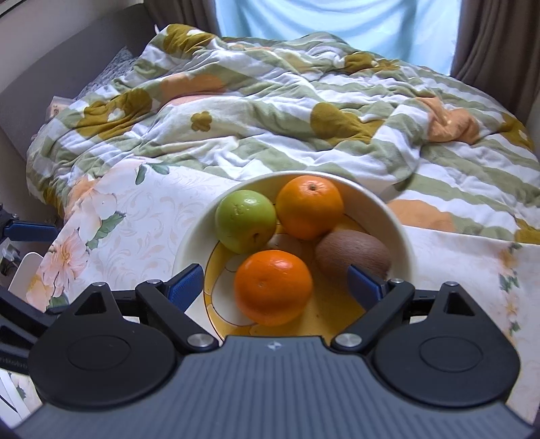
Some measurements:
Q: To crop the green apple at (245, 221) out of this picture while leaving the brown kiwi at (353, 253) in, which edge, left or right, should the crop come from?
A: Left.
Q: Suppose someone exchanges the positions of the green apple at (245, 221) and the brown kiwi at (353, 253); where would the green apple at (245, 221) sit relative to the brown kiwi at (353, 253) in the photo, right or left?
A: Right.
